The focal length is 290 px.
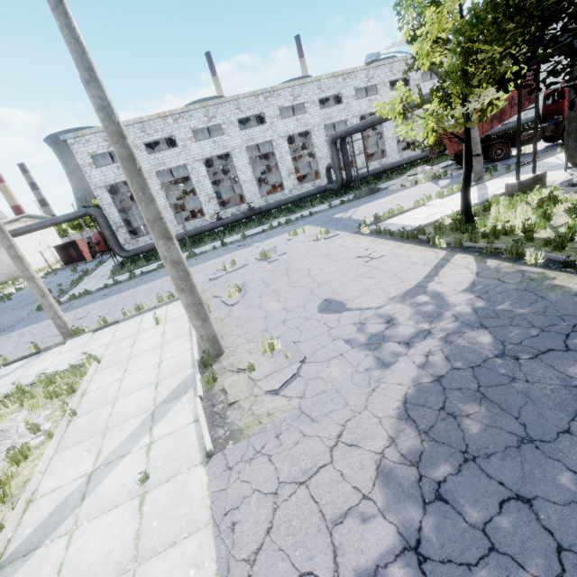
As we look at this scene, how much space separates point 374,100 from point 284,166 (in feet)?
42.3

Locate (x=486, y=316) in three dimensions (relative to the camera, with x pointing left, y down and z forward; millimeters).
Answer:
(-4057, 582, 5914)

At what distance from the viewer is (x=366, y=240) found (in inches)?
509

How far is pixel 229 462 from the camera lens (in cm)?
449

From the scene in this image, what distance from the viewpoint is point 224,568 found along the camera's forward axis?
3254 millimetres

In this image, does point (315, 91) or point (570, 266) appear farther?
point (315, 91)

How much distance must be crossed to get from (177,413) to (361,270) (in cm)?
707

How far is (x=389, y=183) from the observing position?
88.0 ft

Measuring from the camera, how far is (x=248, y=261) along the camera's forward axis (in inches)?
601

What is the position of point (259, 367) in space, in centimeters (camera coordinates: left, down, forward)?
(66, 177, 649)

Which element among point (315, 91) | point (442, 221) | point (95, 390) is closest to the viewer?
point (95, 390)

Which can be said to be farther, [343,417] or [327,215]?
[327,215]

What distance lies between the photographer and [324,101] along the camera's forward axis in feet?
138

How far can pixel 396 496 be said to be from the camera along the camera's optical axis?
11.3ft

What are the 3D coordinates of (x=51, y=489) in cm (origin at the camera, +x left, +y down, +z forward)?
(410, 347, 499)

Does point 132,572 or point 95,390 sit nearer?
point 132,572

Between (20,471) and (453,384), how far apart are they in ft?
26.9

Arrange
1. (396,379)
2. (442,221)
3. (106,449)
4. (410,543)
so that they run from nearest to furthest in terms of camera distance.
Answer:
1. (410,543)
2. (396,379)
3. (106,449)
4. (442,221)

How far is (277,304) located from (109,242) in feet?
67.2

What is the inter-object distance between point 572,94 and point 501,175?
7.69m

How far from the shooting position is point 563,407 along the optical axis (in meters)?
3.82

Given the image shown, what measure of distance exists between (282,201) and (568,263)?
23226mm

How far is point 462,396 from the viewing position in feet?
14.4
